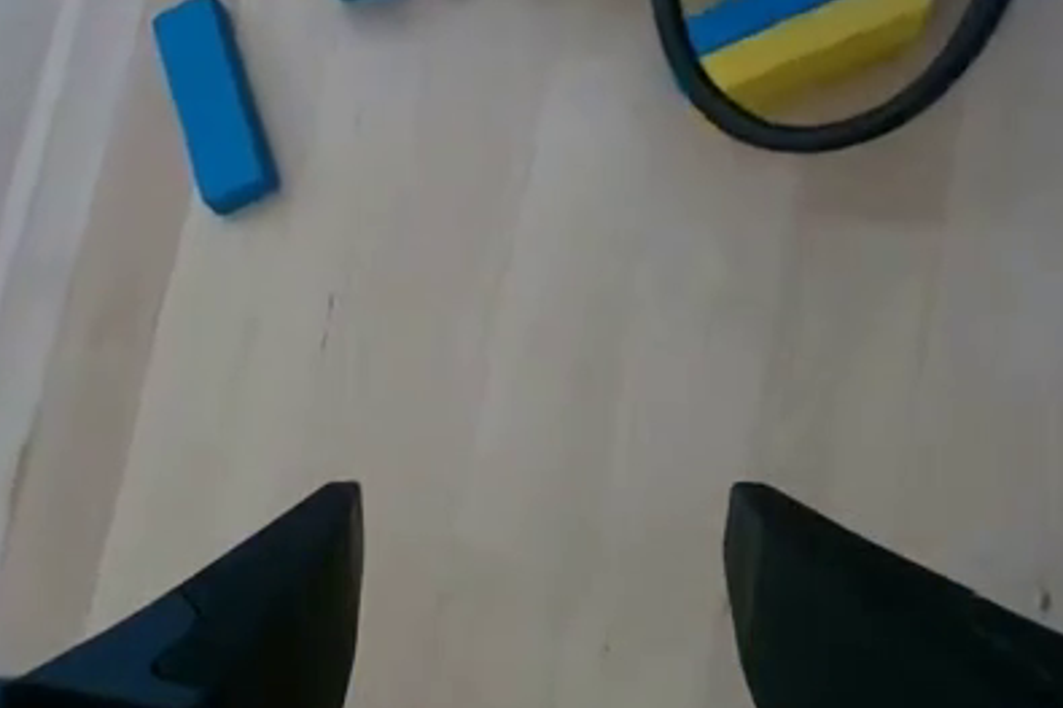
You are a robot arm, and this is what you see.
(1) how big is the yellow block near (x=857, y=30) lengthwise
Roughly is fine.
Solution: 0.07 meters
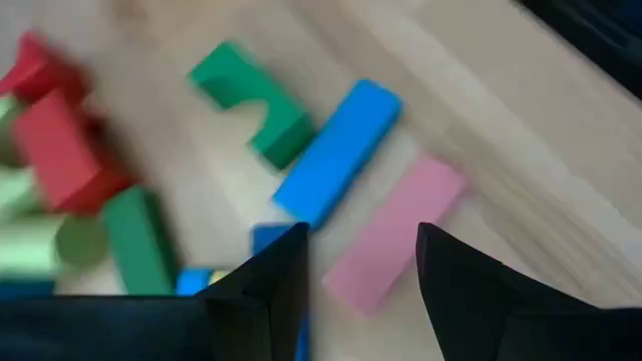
(2) how big is the blue bar near (x=337, y=154) lengthwise
Roughly is fine.
Solution: 0.08 meters
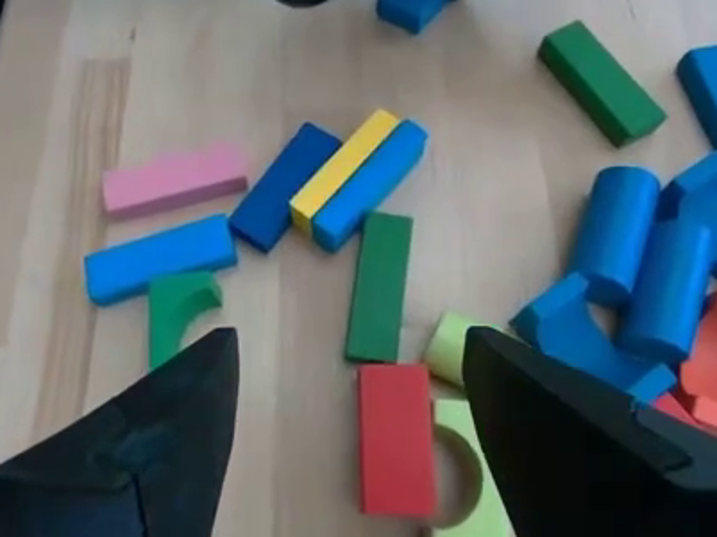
(3) how big is the red block near (x=396, y=423) lengthwise
Roughly is fine.
Solution: 0.06 meters
